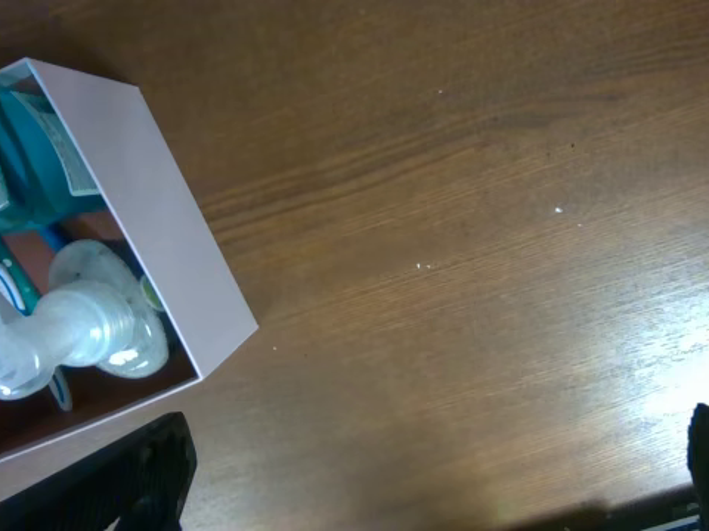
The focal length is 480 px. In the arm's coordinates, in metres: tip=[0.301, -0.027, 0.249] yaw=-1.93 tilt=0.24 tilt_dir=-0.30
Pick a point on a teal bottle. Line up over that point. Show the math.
Teal bottle: pixel (24, 186)
Where the gripper would land: (429, 244)
Offset right in the picture ≈ -0.194 m
Offset up in the picture ≈ 0.045 m
Picture right, in the arm's axes = (cos(yaw), sin(yaw)) = (cos(-1.93), sin(-1.93)) = (-0.352, -0.936)
Picture up, in the arm's axes = (-sin(yaw), cos(yaw)) = (0.936, -0.352)
Move = offset right × picture right + offset up × picture up = -0.194 × (-0.352, -0.936) + 0.045 × (0.936, -0.352) = (0.110, 0.166) m
Goal = tip + move = (0.301, -0.027) + (0.110, 0.166) = (0.411, 0.139) m
Length of the move = √(0.110² + 0.166²) = 0.199 m
Already lined up (within 0.02 m)? 0.199 ≥ 0.02, so no
